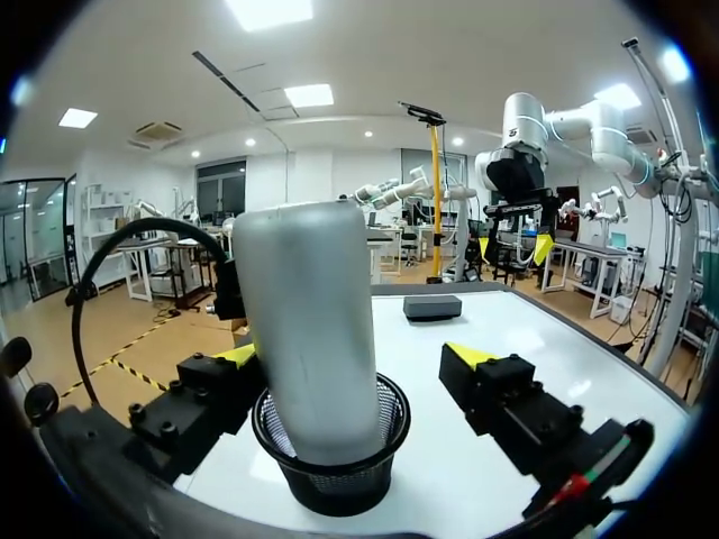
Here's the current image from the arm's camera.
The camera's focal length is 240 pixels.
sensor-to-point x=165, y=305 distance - 2.13 meters
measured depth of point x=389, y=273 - 3.79 meters
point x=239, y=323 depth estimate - 1.41 meters
